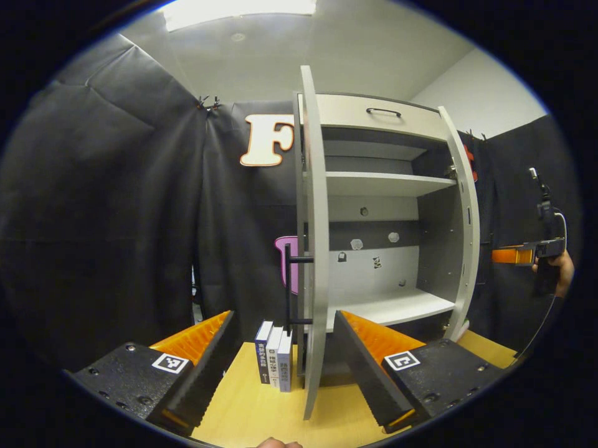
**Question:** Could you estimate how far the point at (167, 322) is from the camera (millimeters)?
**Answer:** 475 mm

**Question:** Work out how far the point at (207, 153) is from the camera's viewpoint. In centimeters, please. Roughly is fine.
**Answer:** 77 cm

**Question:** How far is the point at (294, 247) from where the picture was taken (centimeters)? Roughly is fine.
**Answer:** 81 cm

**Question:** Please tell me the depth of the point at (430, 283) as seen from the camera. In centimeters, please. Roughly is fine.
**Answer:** 62 cm

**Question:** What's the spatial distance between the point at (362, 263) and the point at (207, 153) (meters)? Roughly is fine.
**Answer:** 0.84 m

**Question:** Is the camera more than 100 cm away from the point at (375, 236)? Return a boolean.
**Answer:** False

